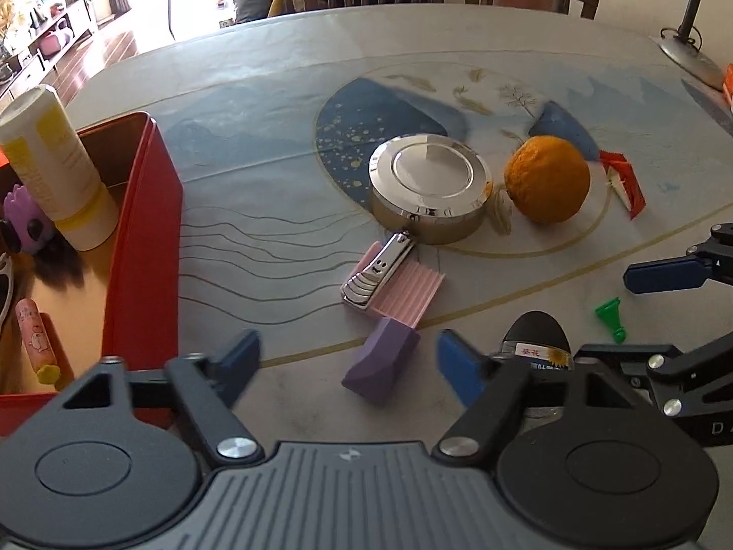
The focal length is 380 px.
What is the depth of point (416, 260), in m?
0.211
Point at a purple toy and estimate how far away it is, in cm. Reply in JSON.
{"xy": [376, 368], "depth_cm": 15.7}
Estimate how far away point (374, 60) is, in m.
0.362
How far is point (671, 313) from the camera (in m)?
0.176
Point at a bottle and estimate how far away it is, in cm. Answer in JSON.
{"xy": [44, 151], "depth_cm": 15.1}
